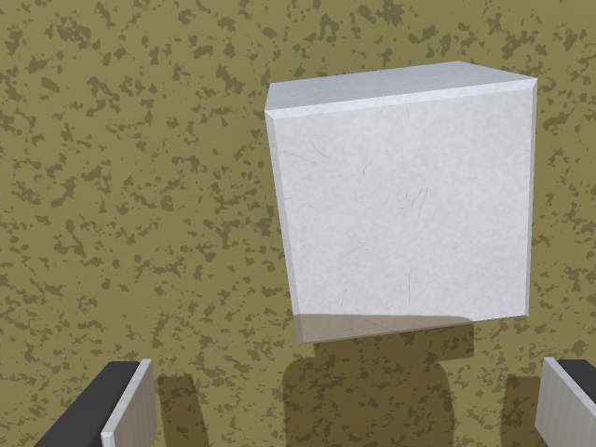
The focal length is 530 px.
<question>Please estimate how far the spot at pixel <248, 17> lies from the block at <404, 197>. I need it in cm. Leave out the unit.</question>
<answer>5.2</answer>
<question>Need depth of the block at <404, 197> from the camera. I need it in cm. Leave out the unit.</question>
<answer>7.8</answer>
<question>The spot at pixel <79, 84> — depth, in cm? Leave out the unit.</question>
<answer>10.8</answer>
